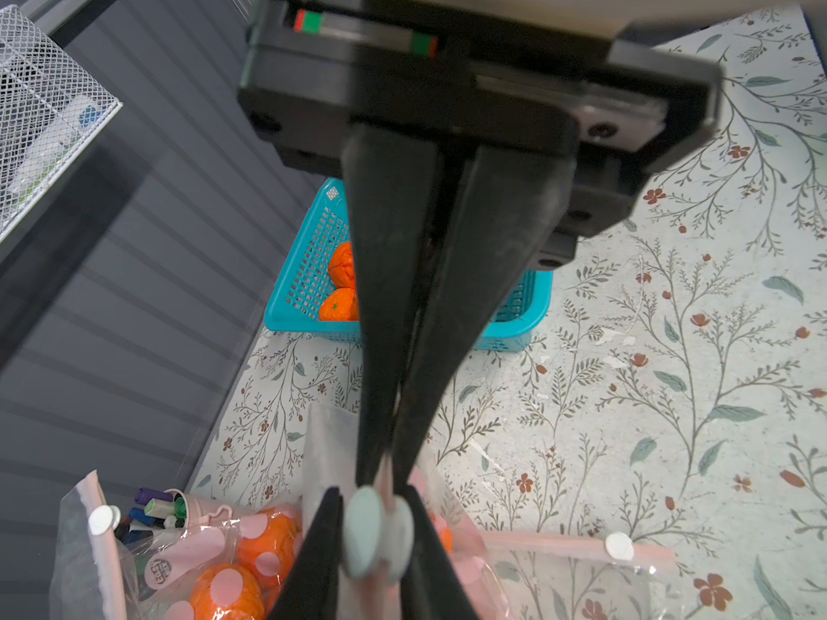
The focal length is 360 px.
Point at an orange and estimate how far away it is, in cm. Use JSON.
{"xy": [225, 596], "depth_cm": 29.6}
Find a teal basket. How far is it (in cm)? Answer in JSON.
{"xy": [303, 287], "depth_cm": 51.9}
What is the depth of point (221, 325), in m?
0.636
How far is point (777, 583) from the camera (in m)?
0.219
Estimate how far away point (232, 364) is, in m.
0.652
